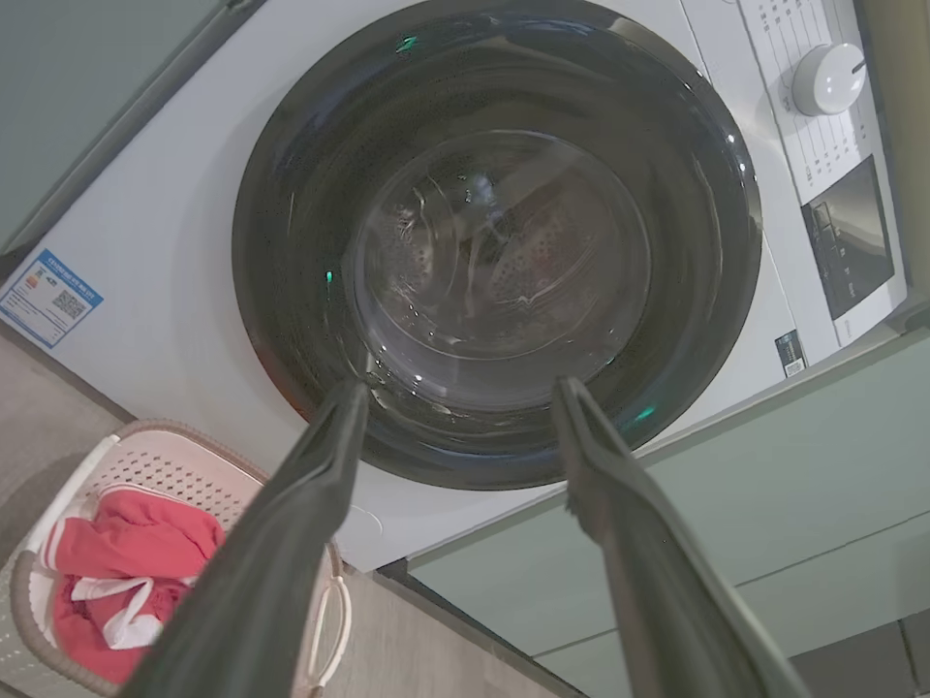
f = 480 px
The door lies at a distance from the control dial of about 31.6 cm.
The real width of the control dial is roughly 6.6 cm.
